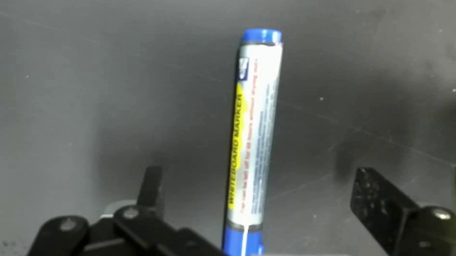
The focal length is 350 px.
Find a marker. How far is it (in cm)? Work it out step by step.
Position in the image: (260, 58)
Edge pixels: (231, 142), (270, 146)
Apparent span = sqrt((270 - 231)^2 + (146 - 142)^2) = 39 px
Physical span ≈ 1.8 cm
Depth = focal length * physical span / apparent span = 350 * 1.8 / 39 = 16.2 cm
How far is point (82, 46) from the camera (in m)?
0.167
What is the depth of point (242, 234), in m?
0.169
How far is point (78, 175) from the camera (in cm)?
17.8
